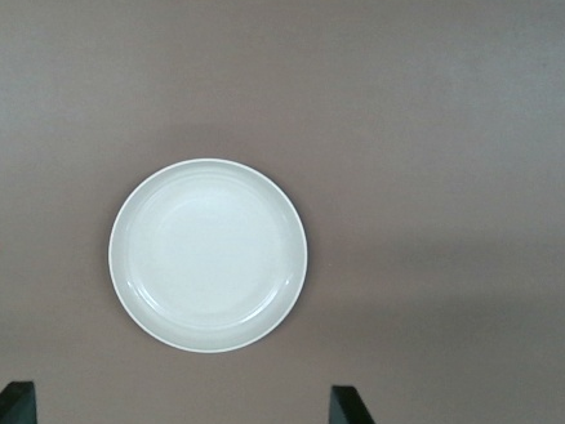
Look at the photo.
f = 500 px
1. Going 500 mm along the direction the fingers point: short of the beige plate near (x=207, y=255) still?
no
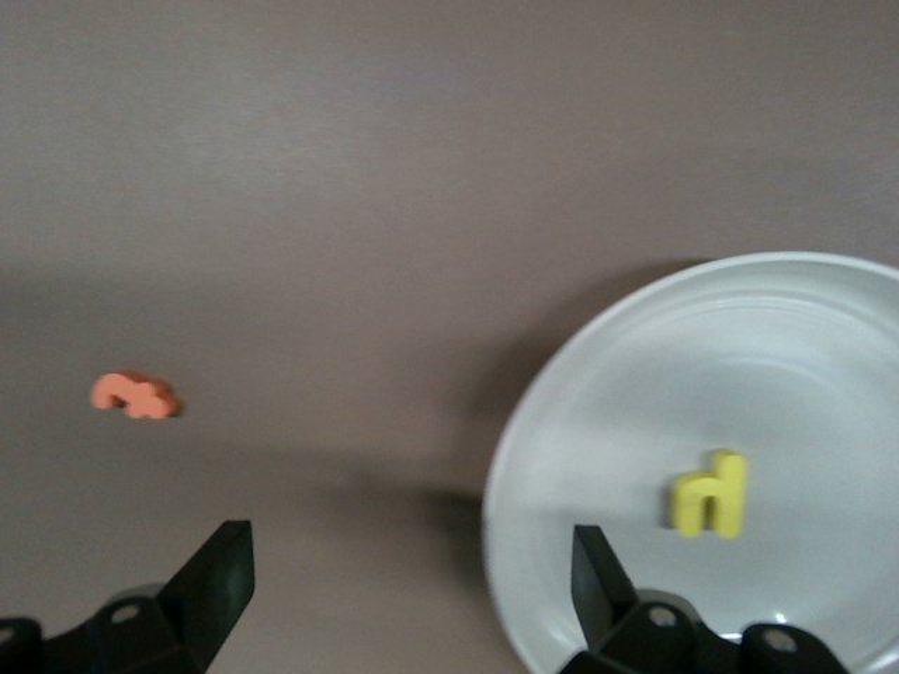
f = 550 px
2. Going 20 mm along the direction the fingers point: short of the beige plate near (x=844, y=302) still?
yes
